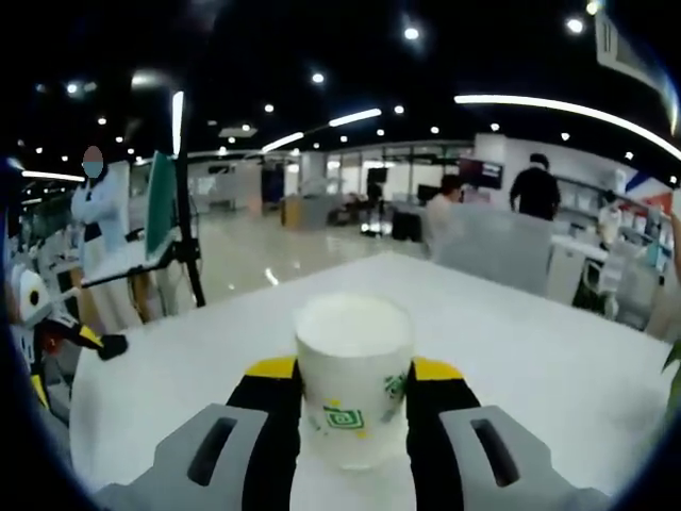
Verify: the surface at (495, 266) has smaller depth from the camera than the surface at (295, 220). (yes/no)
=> yes
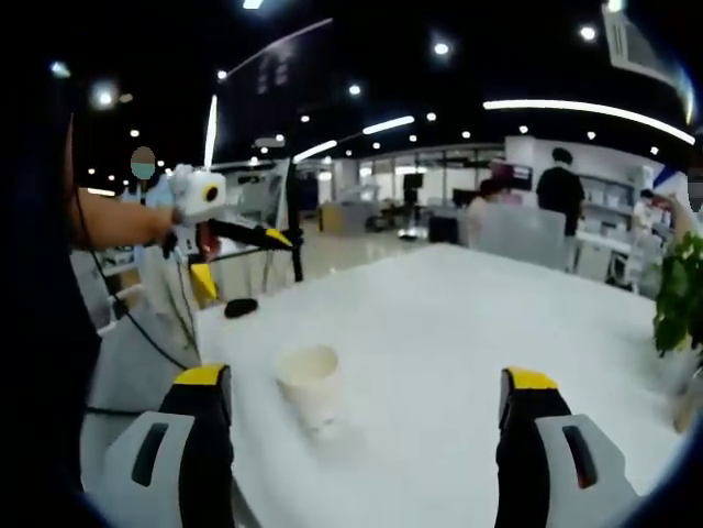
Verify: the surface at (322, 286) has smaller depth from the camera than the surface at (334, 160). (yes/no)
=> yes
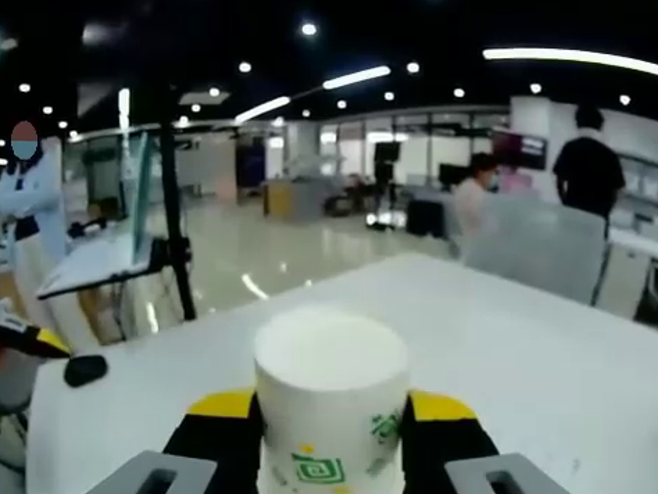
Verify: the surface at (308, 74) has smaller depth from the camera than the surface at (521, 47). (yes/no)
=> no
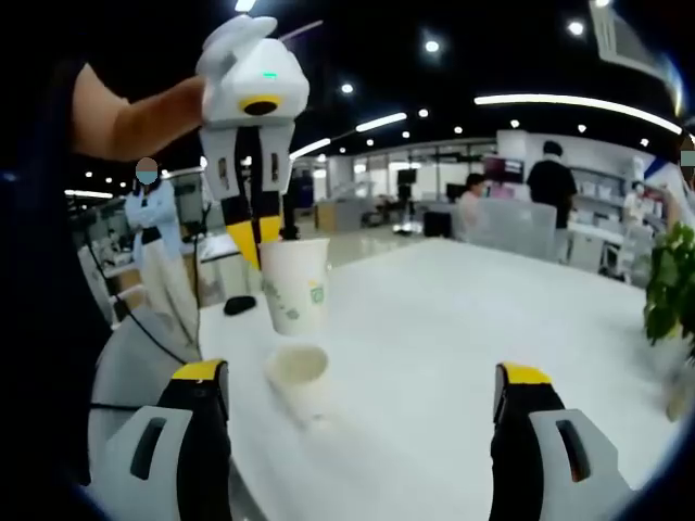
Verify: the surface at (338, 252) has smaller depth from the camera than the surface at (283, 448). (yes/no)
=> no
